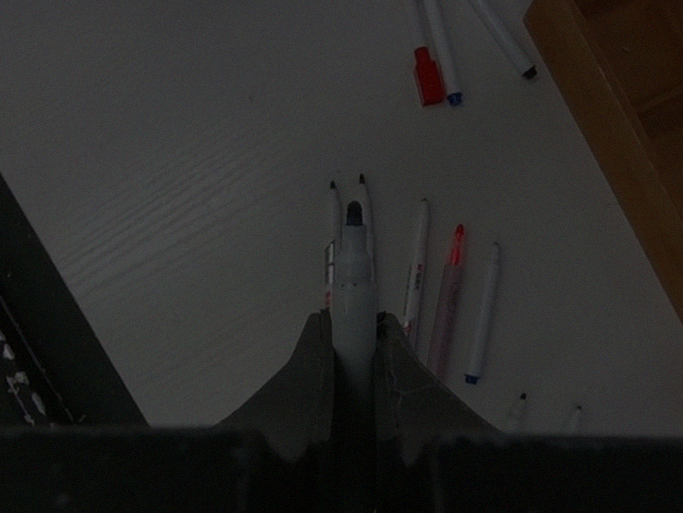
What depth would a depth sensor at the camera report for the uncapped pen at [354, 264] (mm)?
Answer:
113
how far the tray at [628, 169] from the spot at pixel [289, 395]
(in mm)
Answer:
291
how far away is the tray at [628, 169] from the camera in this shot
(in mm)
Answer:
315
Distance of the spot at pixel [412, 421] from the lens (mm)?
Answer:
78
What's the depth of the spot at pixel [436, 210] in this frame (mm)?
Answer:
340
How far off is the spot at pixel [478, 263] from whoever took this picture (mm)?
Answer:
336
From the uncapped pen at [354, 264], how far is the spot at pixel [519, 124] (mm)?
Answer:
269
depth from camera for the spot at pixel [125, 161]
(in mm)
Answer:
344
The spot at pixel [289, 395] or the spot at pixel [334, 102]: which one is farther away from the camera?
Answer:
spot at pixel [334, 102]
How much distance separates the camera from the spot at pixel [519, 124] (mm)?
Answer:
345
